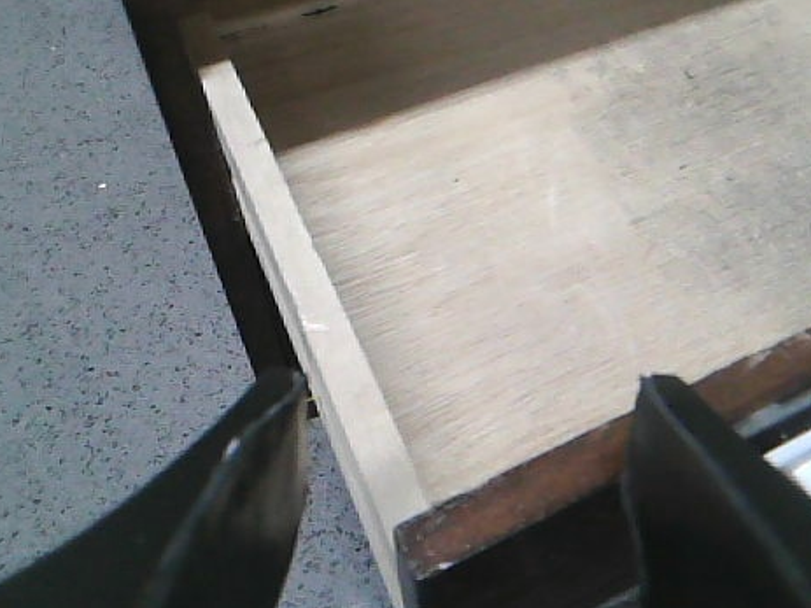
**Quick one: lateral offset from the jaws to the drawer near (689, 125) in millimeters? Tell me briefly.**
77 mm to the right.

